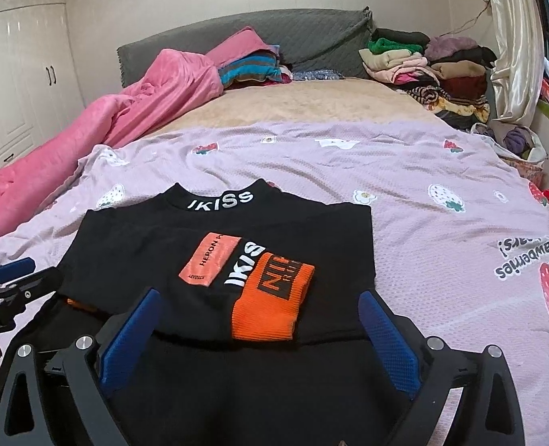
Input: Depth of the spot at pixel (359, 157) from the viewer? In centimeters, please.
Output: 43.4
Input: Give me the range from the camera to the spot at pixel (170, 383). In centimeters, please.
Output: 15.0
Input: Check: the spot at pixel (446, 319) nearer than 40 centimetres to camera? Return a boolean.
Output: True
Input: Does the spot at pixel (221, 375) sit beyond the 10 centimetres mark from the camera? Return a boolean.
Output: True
